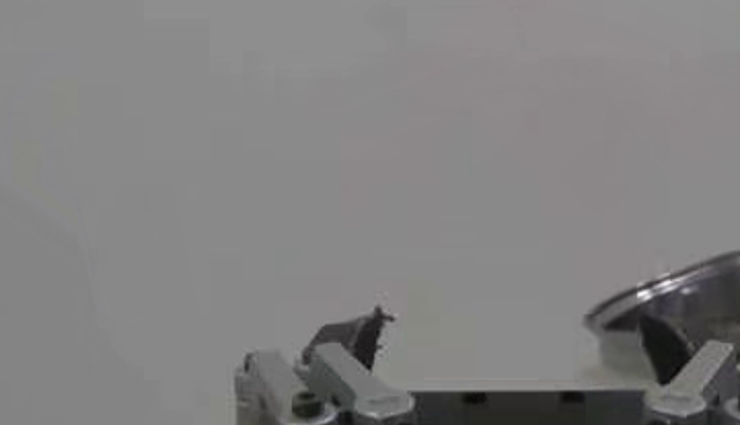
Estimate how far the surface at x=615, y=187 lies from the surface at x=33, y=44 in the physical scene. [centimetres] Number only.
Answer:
49.8
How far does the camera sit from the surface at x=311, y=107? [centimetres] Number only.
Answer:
57.9
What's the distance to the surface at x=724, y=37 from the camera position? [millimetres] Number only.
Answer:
573
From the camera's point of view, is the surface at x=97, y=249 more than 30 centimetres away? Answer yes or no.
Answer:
yes
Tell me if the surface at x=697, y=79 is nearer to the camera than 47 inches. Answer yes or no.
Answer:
yes
